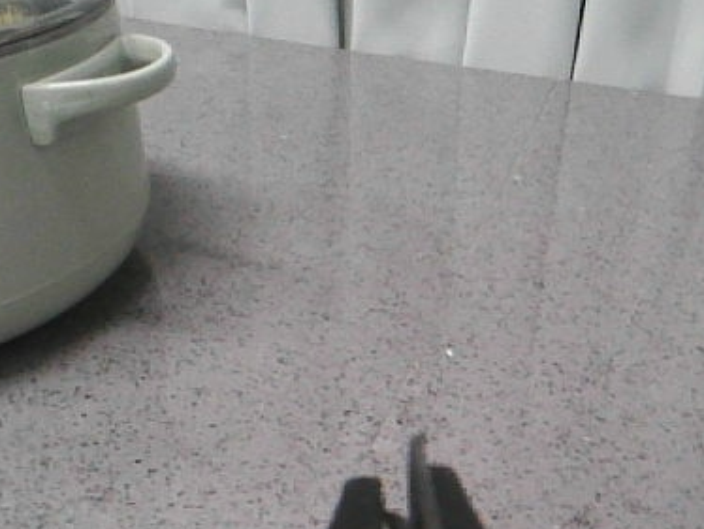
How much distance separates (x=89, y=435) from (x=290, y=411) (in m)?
0.080

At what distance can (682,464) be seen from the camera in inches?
14.22

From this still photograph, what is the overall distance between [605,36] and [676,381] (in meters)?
0.403

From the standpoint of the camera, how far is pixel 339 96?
0.711 meters

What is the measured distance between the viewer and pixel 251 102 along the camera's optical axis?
0.694 m

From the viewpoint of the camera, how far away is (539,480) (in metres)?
0.352

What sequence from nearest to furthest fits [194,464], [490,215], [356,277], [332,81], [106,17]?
1. [194,464]
2. [106,17]
3. [356,277]
4. [490,215]
5. [332,81]

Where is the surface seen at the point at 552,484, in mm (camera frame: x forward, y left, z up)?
(351, -77, -84)

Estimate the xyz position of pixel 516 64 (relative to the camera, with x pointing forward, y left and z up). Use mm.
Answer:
(767, -136, 164)

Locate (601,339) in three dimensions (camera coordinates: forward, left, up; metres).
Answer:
(0.436, -0.119, -0.036)

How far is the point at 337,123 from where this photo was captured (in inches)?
26.09

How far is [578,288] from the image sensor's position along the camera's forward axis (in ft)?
1.558

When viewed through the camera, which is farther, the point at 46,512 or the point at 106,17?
the point at 106,17

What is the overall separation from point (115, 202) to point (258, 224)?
0.113 m

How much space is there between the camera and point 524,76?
765 millimetres

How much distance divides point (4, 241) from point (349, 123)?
0.330 metres

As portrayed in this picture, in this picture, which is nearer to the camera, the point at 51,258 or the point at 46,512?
the point at 46,512

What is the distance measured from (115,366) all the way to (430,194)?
0.235 metres

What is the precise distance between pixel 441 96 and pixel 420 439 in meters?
0.417

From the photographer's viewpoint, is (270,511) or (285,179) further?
(285,179)

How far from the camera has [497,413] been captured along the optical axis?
1.270ft

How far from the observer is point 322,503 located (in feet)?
1.115

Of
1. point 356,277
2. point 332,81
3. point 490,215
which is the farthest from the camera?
point 332,81
